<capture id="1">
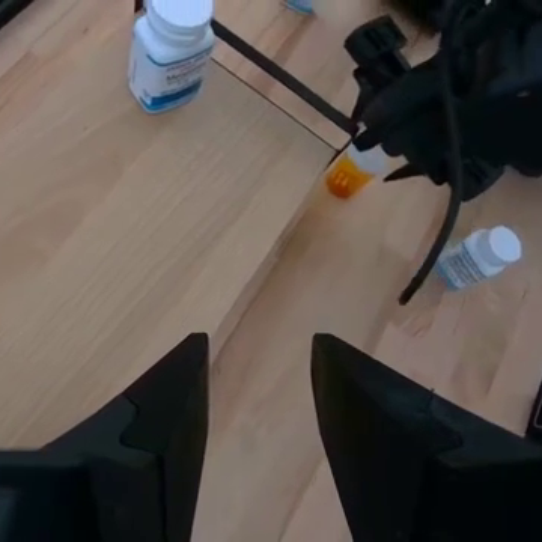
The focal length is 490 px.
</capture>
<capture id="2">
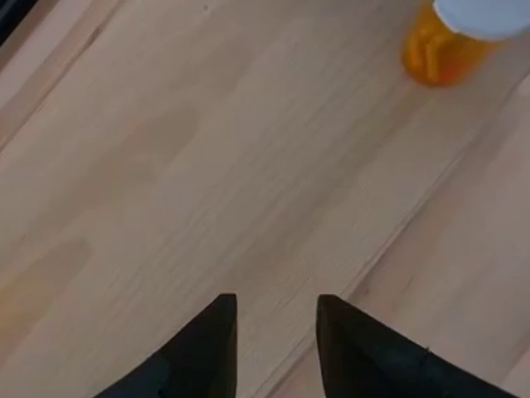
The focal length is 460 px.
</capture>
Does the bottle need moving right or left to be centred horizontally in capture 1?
Right.
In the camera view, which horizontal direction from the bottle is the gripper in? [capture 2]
Left.
